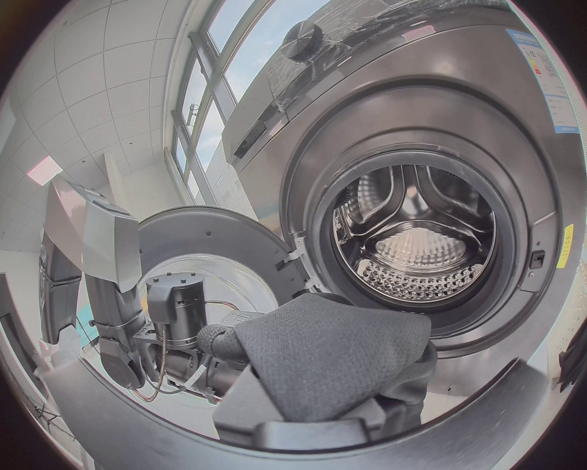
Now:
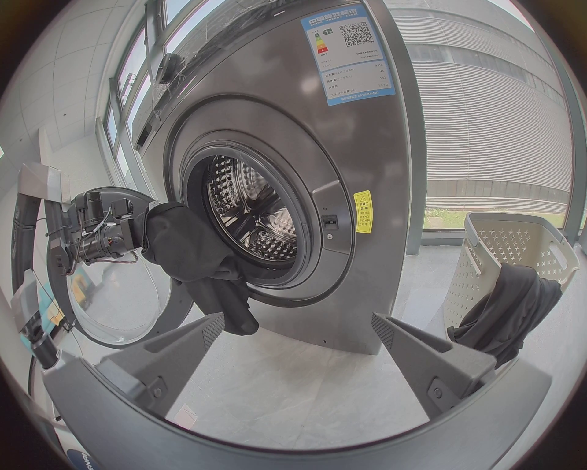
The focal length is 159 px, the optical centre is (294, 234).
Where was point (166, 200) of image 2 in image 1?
[277, 227]
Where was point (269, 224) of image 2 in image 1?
[376, 253]
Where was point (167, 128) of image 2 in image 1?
[304, 125]
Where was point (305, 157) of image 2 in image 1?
[532, 182]
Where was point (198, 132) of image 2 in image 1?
[367, 129]
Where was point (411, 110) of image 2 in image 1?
out of view
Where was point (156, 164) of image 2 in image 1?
[267, 179]
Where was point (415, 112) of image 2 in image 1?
out of view
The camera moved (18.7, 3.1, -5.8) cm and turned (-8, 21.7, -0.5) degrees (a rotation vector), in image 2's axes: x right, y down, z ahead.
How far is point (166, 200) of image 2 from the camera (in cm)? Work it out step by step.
Match in image 1: (277, 227)
Lens distortion: too large to triangulate
Depth ≈ 34.9 cm
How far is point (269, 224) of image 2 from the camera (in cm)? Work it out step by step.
Match in image 1: (376, 253)
Lens distortion: too large to triangulate
Depth ≈ 65.8 cm
